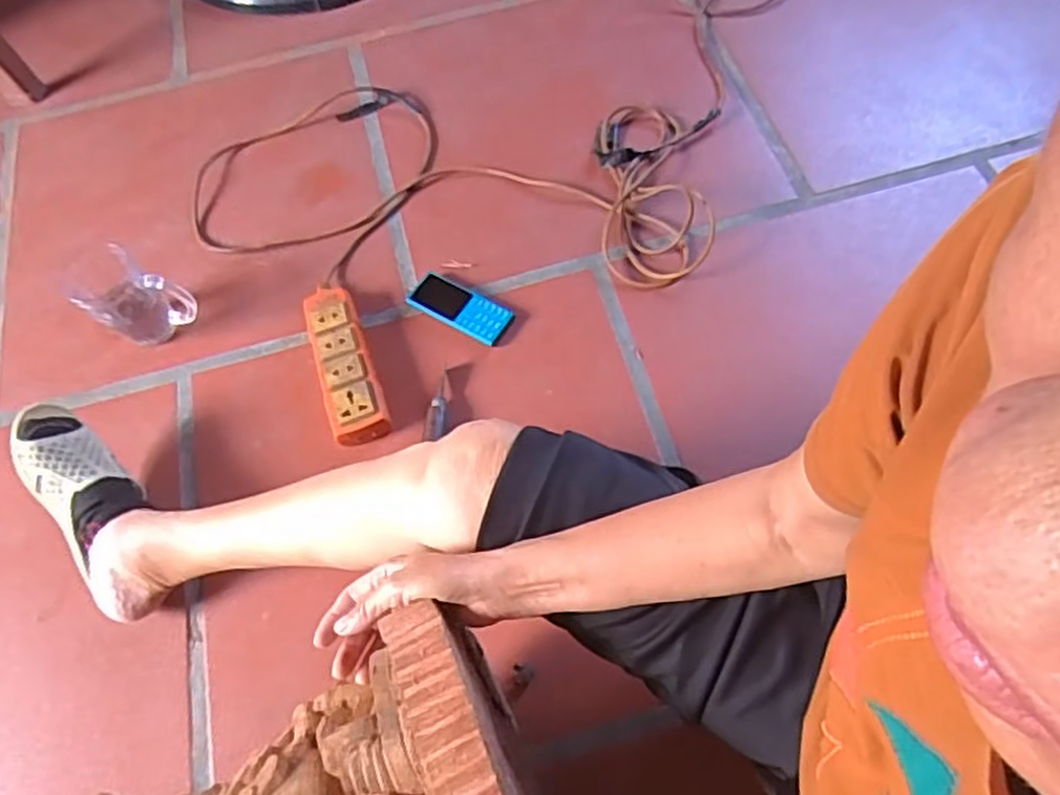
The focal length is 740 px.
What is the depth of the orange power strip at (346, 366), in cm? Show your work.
Edges: (323, 287), (365, 443)
Physical size across the view ≈ 18.5 cm
Apparent size = √((365 − 323)² + (443 − 287)²) = 162 px
Distance from the camera = focal length × physical size ÷ apparent size = 740 × 18.5 ÷ 162 = 84.5 cm
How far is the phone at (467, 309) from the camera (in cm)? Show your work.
Edges: (417, 284), (506, 331)
Physical size across the view ≈ 12.1 cm
Apparent size = √((506 − 417)² + (331 − 284)²) = 101 px
Distance from the camera = focal length × physical size ÷ apparent size = 740 × 12.1 ÷ 101 = 88.7 cm
